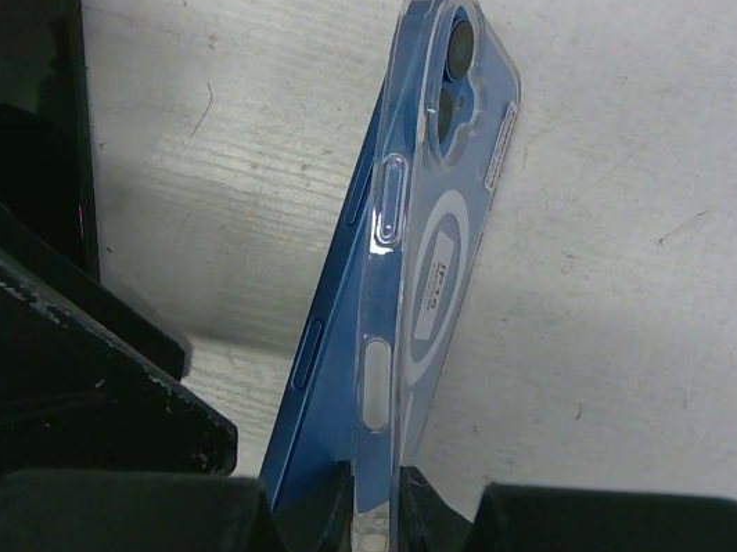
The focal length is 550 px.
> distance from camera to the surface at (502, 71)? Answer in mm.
About 161 mm.
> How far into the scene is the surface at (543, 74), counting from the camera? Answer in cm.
About 17.3 cm.
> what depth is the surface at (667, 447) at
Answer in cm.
About 19.1 cm.
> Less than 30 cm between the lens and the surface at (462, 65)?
Yep.
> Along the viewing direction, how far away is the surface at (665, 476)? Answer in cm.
About 19.2 cm.
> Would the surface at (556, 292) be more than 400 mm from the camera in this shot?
Nope.
